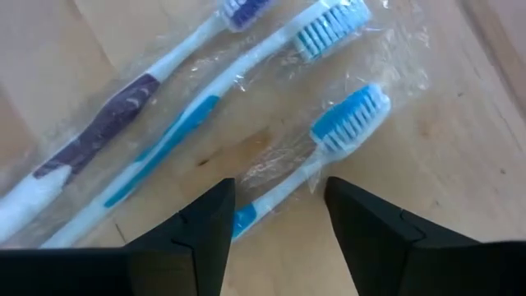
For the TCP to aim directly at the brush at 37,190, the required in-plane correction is 97 mm to the left and 4 mm up.
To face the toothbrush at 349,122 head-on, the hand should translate 20 mm to the right and 30 mm up.
